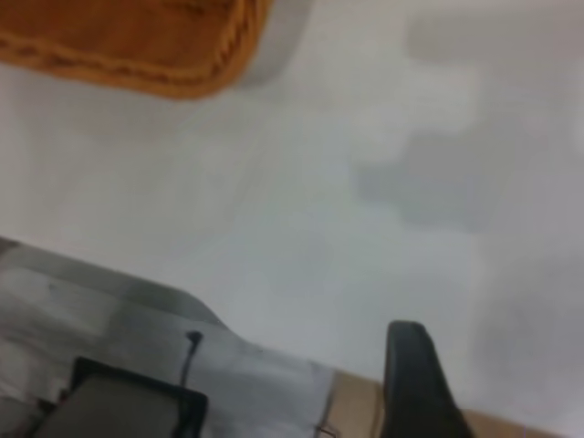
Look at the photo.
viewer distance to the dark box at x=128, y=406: 0.699 metres
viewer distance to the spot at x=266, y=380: 0.705 metres
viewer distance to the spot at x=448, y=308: 0.357 metres
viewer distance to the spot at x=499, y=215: 0.334 metres
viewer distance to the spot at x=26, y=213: 0.383 metres
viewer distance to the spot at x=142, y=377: 0.731 metres
